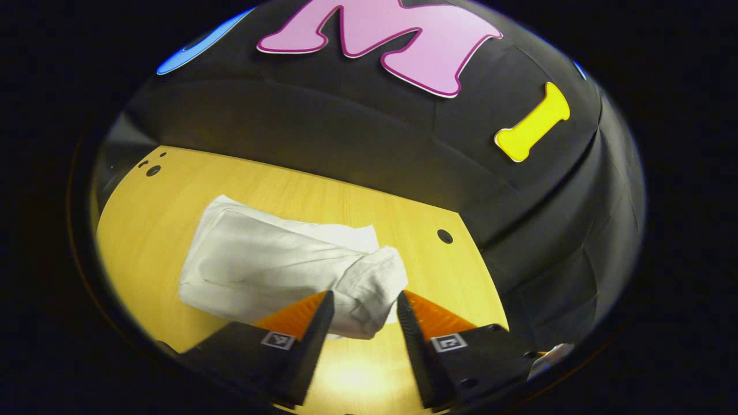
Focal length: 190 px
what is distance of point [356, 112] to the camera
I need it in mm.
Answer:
294
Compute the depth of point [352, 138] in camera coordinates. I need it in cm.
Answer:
34.9
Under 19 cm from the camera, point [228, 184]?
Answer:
no
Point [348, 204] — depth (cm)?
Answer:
45.6
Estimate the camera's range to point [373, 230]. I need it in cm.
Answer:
40.8
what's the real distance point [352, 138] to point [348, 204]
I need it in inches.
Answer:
7.3
